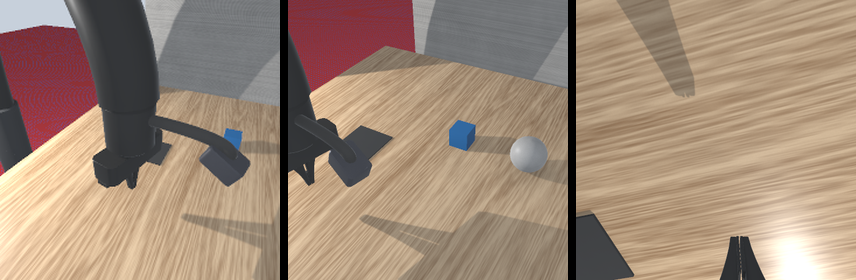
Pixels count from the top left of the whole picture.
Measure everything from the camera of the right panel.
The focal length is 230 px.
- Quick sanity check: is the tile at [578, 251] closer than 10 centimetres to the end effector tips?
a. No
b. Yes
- a
